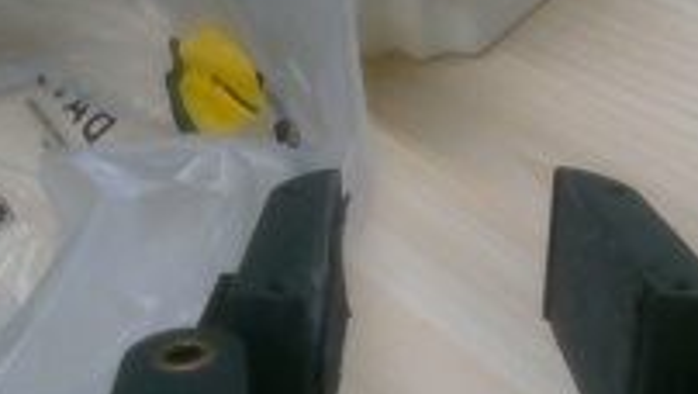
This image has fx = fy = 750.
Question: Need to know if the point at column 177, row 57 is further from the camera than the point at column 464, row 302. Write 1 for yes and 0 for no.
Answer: 1

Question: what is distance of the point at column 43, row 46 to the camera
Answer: 325 mm

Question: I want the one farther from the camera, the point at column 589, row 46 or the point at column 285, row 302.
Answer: the point at column 589, row 46

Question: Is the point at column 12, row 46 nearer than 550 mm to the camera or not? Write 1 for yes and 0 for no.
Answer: 1

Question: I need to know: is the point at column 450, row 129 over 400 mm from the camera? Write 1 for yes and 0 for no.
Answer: 0

